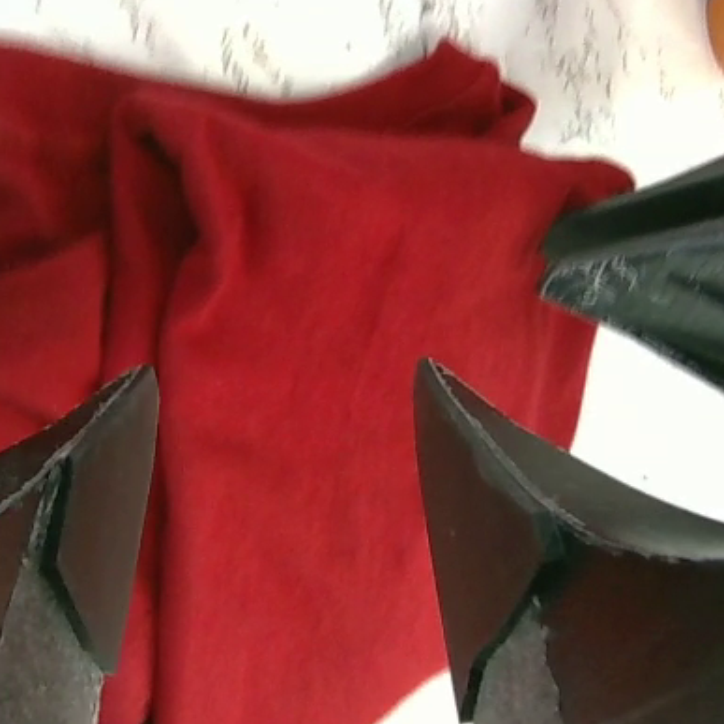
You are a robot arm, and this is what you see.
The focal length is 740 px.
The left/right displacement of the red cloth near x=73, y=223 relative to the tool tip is 4.8 cm to the left.
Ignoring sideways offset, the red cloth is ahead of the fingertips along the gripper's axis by 3.8 cm.
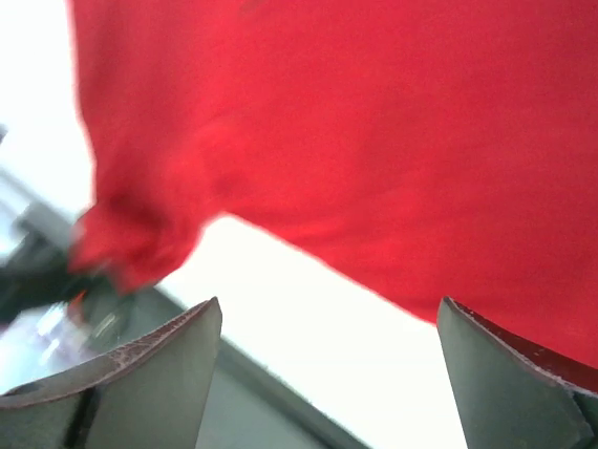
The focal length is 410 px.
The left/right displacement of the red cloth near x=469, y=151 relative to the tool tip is 7.7 cm to the right.
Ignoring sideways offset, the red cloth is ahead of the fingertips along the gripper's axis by 10.7 cm.
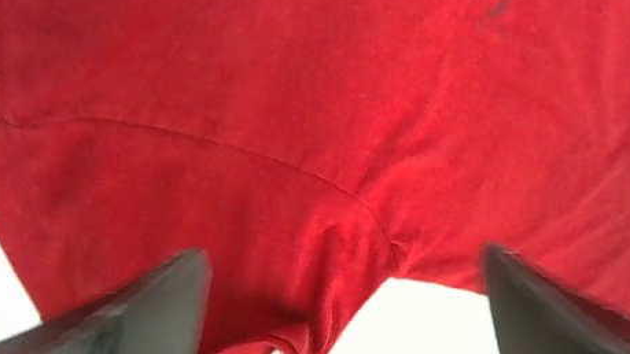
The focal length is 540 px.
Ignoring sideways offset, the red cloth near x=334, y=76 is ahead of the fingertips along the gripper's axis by 11.4 cm.
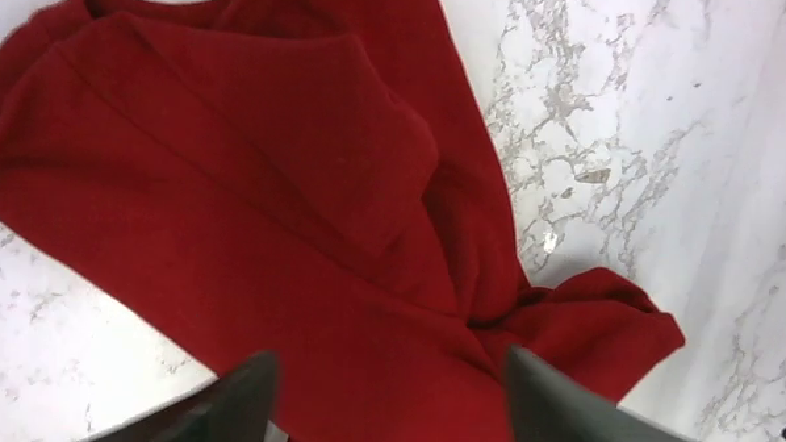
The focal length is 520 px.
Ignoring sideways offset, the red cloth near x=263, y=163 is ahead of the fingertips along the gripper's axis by 11.2 cm.
